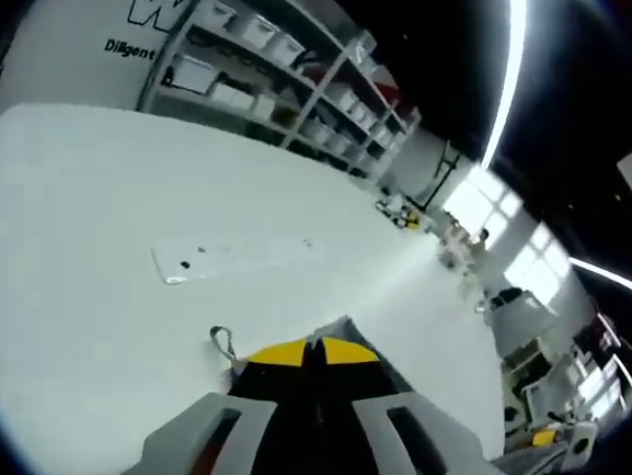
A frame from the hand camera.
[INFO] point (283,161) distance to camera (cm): 80.2
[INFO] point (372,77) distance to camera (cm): 327.7
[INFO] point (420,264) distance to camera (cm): 73.7
